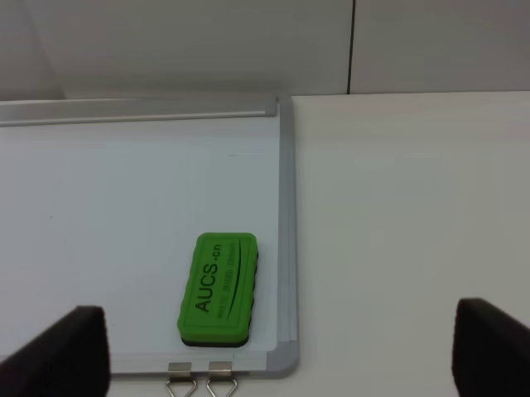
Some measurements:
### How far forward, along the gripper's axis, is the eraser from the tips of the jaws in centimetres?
26.5

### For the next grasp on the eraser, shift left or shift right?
left

